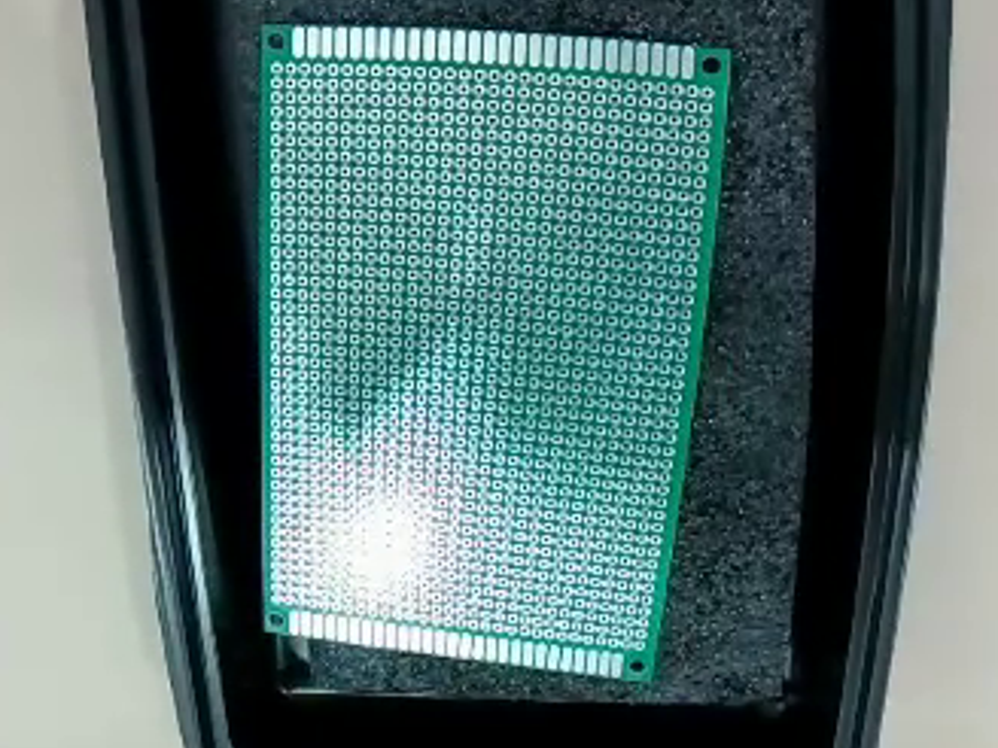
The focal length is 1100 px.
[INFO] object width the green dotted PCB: 3 inches
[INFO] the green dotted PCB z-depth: 8 inches
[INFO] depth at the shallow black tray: 8 inches
